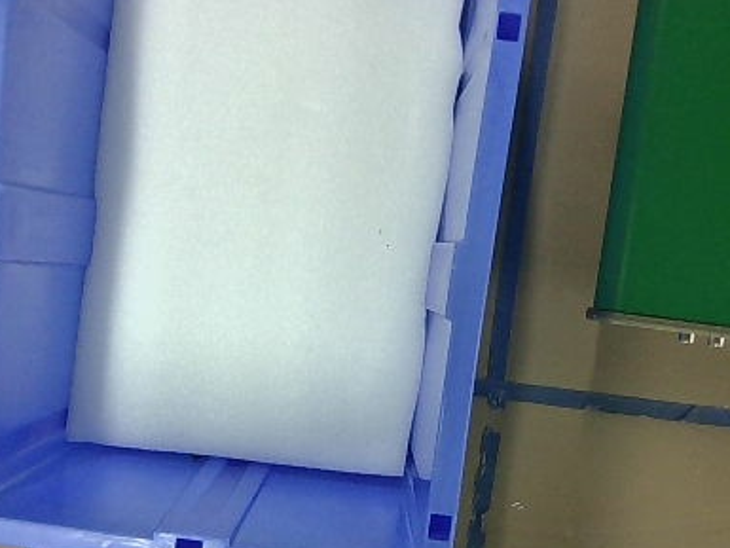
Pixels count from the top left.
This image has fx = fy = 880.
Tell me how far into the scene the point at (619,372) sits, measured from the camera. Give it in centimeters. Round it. 46 centimeters.
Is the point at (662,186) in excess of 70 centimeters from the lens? No.
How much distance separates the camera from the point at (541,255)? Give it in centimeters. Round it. 46 centimeters.
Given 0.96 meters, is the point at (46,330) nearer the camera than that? Yes.
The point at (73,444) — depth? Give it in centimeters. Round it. 43 centimeters.
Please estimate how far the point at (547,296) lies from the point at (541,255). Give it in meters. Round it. 0.02 meters.
